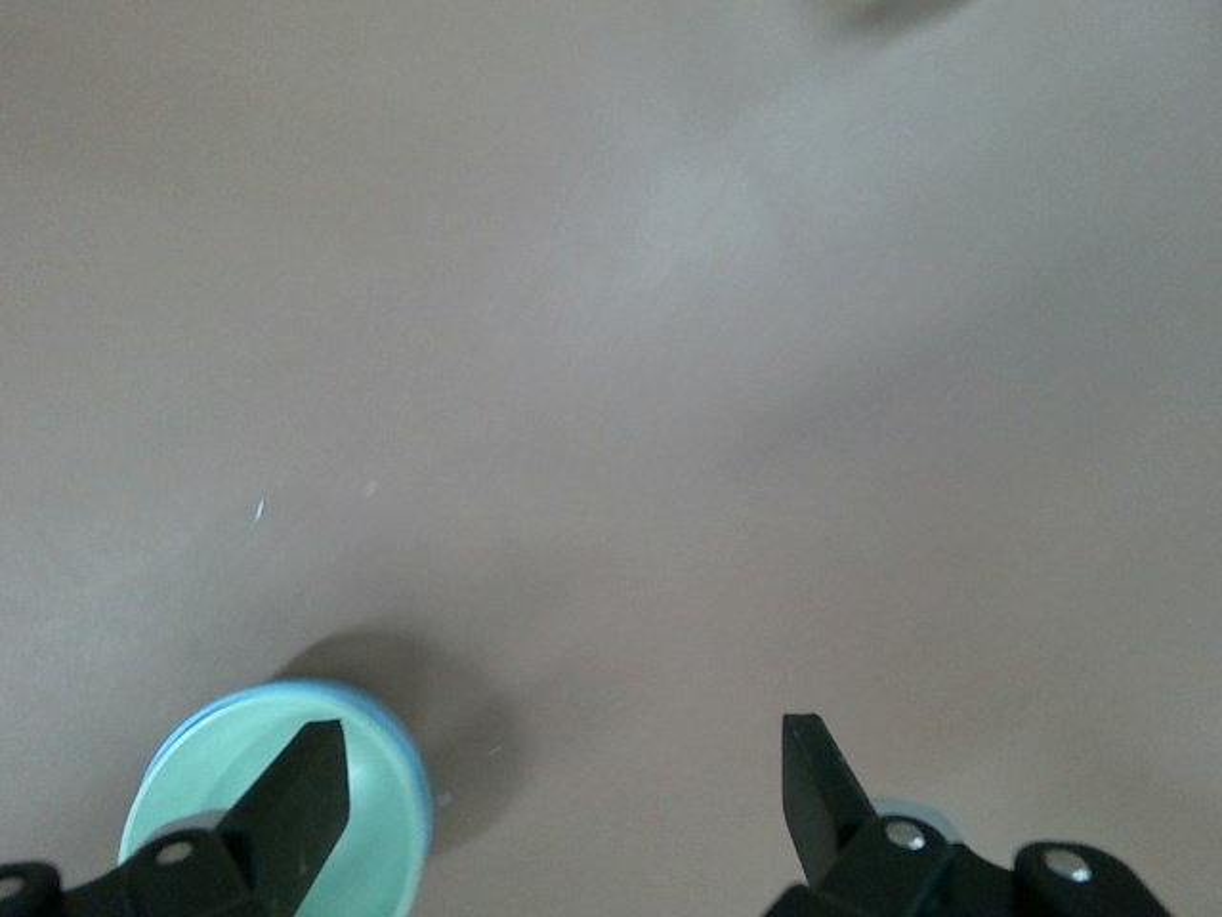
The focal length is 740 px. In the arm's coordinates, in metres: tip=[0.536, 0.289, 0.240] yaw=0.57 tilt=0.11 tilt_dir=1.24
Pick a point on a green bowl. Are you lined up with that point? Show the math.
Green bowl: at (199, 793)
Where the gripper would land: (555, 550)
Gap right in the picture ≈ -0.165 m
Gap up in the picture ≈ -0.100 m
Picture right, in the arm's axes = (cos(yaw), sin(yaw)) = (cos(0.57), sin(0.57)) = (0.842, 0.540)
Picture up, in the arm's axes = (-sin(yaw), cos(yaw)) = (-0.540, 0.842)
Move = gap right × picture right + gap up × picture up = -0.165 × (0.842, 0.540) + (-0.100) × (-0.540, 0.842) = (-0.085, -0.173) m
New position = tip + move = (0.536, 0.289) + (-0.085, -0.173) = (0.451, 0.116) m
Distance to move = √((-0.085)² + (-0.173)²) = 0.193 m
Lined up (within 0.02 m)? 0.193 ≥ 0.02, so no
